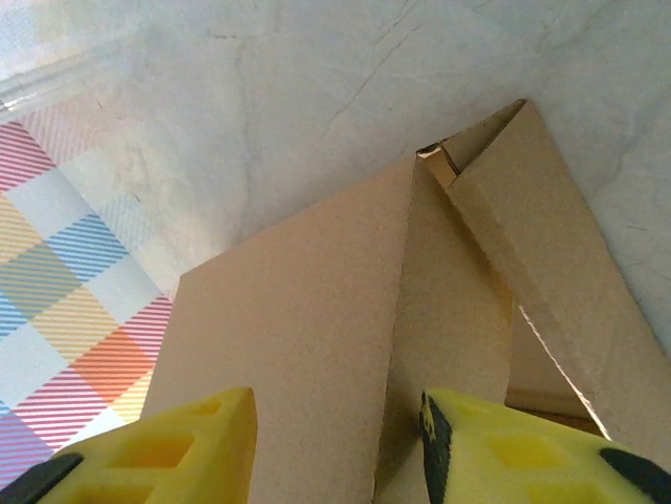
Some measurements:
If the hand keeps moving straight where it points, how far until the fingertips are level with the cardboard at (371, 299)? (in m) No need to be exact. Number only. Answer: 0.03
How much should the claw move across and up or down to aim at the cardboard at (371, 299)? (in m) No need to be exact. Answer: 0.01 to the right / 0.01 up
